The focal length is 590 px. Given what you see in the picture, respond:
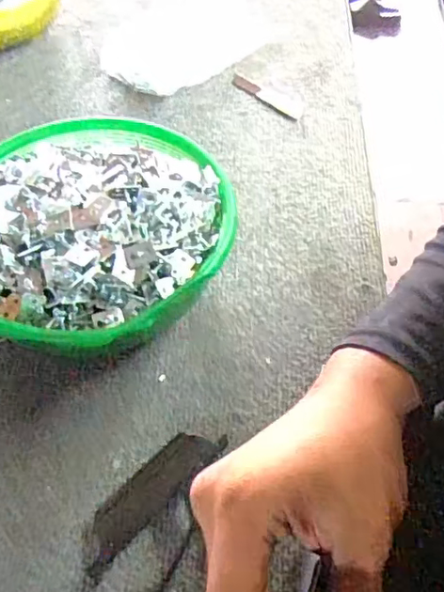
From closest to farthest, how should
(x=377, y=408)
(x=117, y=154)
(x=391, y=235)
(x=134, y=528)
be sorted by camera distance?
(x=377, y=408), (x=134, y=528), (x=117, y=154), (x=391, y=235)

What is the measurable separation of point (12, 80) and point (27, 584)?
51.2 centimetres

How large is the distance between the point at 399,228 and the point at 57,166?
1654 millimetres

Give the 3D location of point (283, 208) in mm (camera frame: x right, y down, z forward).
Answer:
(60, -85, 571)

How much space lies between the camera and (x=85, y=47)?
0.70m

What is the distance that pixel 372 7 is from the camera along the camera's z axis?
2551mm

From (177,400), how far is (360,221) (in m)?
0.25

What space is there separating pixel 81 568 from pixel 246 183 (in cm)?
37.1

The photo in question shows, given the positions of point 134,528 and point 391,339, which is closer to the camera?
point 391,339

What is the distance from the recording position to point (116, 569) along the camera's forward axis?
15.06 inches

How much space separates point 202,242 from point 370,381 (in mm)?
197

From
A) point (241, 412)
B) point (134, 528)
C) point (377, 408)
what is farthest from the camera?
point (241, 412)

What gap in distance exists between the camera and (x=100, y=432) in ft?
1.44

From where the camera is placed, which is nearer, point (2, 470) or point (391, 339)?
point (391, 339)

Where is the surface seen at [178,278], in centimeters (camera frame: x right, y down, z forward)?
(-3.2, -1.3, 43.7)

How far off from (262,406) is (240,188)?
0.772ft

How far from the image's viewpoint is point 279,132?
2.088 feet

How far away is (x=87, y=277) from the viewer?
0.41 meters

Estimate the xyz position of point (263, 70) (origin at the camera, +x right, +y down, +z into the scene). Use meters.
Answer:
(0.049, -0.264, 0.689)

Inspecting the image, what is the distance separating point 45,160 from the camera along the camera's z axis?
1.596 ft

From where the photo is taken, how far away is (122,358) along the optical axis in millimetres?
474

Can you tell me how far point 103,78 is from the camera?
0.67 meters
